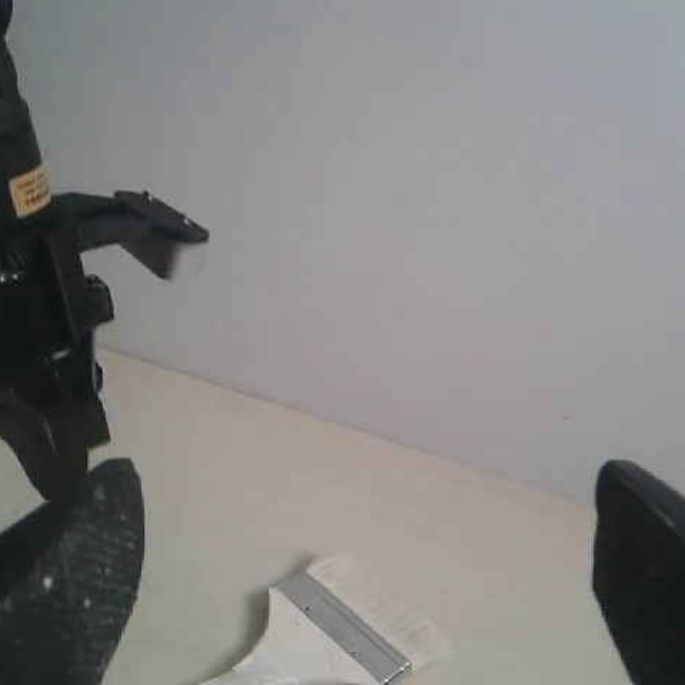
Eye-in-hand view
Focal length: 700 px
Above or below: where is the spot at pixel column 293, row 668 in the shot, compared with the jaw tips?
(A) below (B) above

(A)

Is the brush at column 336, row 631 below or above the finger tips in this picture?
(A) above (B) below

(B)

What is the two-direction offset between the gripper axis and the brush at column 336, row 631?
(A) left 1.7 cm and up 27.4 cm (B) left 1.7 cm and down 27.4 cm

(B)

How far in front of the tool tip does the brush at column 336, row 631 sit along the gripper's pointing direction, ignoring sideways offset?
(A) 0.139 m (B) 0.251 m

(B)

